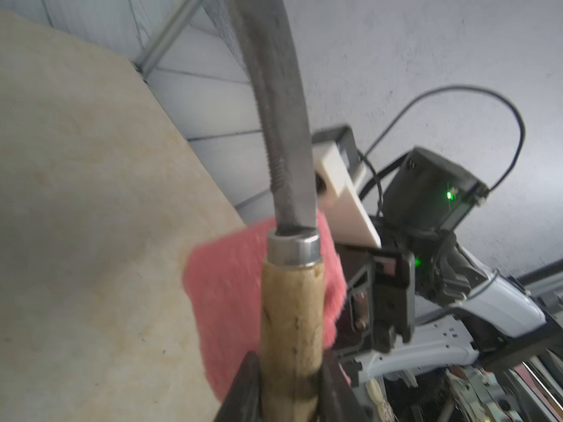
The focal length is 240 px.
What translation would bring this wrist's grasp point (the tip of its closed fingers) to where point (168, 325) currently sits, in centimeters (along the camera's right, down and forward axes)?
(-15.9, 9.6, 23.0)

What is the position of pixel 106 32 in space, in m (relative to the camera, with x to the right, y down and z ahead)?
(-0.368, -0.350, 0.514)

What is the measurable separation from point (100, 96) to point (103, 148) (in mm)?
119

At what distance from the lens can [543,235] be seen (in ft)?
1.82

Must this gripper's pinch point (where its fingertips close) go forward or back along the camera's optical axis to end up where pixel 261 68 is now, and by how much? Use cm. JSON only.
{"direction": "back", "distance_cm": 4.0}

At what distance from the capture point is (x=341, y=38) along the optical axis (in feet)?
1.80

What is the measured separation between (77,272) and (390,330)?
32.7cm

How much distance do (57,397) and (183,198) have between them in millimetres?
337

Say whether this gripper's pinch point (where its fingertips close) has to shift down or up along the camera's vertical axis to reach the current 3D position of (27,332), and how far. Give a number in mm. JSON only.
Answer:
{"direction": "down", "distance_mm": 48}

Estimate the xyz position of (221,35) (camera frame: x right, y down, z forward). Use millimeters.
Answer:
(-145, -394, 588)

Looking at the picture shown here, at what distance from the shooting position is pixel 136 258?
1.097 ft

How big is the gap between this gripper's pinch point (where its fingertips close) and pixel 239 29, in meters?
0.10

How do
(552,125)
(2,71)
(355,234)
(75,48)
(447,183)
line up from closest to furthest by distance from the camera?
(355,234), (447,183), (2,71), (75,48), (552,125)

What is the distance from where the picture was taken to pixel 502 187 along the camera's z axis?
21.64 inches

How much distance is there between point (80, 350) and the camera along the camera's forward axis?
233 mm

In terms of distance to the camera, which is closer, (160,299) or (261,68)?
(261,68)

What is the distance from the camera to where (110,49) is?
541 mm

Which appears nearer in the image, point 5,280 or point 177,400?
point 5,280

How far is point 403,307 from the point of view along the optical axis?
0.525 ft

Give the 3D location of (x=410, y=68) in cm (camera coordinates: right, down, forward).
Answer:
(28.4, -29.2, 53.3)

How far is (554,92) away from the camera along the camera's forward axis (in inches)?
19.10

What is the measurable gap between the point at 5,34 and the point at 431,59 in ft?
2.41

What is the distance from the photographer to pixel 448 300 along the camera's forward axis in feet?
0.80

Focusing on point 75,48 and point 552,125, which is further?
point 552,125

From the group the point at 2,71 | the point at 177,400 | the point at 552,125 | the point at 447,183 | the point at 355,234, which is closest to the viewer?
the point at 355,234

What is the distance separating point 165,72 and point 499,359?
86.0cm

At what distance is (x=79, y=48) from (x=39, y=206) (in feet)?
1.16
